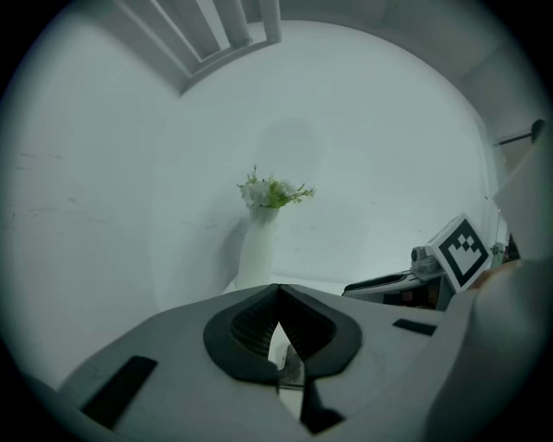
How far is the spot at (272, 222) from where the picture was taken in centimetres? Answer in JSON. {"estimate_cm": 31.3}
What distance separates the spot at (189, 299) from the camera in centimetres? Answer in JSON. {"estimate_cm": 50.5}
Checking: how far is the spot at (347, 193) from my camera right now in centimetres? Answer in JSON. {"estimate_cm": 42.8}
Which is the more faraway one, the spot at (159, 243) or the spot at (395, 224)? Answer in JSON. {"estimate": "spot at (159, 243)"}
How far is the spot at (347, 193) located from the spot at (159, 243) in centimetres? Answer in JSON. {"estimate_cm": 87.3}
